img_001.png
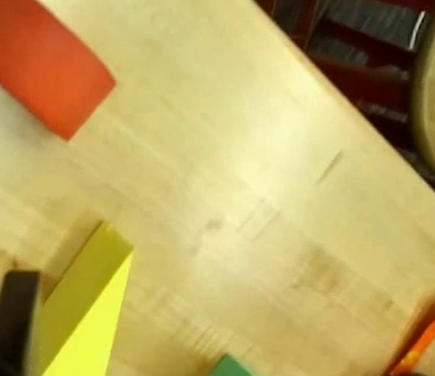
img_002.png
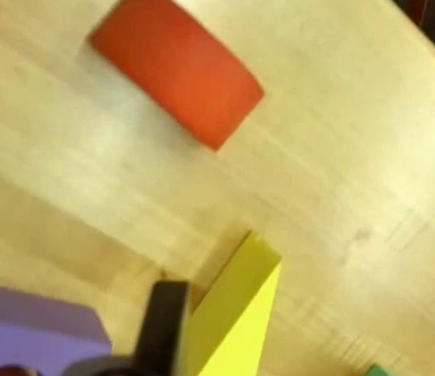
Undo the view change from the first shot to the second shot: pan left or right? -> right
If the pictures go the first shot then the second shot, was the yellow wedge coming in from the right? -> no
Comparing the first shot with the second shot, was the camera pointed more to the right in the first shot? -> yes
